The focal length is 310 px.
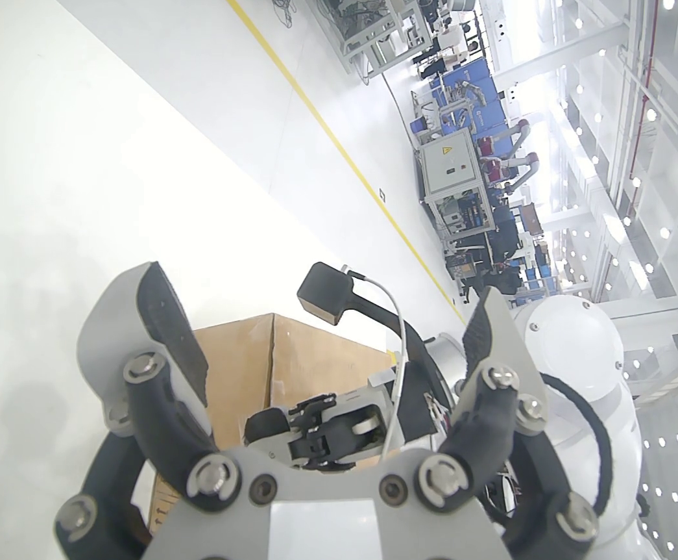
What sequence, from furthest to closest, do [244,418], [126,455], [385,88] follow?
[385,88], [244,418], [126,455]

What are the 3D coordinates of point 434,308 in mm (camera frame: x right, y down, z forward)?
(1317, 397, 4304)

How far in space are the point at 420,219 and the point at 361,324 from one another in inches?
160.10

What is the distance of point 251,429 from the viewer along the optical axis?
24.9 centimetres

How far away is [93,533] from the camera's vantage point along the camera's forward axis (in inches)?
2.36

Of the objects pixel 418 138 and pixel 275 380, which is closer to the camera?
pixel 275 380

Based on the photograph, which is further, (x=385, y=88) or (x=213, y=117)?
(x=385, y=88)

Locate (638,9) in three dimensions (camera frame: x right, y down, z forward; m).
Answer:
(4.063, -3.649, 3.645)

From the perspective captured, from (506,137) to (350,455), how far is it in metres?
5.914

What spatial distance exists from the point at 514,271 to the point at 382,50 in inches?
180.05

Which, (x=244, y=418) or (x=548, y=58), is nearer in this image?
(x=244, y=418)

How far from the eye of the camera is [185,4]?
1364mm

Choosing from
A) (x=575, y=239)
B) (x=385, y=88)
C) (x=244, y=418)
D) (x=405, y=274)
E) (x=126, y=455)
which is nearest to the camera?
(x=126, y=455)

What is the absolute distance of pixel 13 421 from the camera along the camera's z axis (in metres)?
0.248

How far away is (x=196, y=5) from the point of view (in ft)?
4.700

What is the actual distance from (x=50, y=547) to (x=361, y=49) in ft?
13.080

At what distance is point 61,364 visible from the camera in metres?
0.288

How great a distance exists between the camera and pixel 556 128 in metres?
5.922

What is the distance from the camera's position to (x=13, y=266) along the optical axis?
269mm

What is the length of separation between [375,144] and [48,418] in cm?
370.2

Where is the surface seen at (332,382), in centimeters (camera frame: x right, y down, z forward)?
(-0.8, 12.6, 38.4)

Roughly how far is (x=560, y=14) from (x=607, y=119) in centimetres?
205.7

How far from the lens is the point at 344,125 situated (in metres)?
2.795
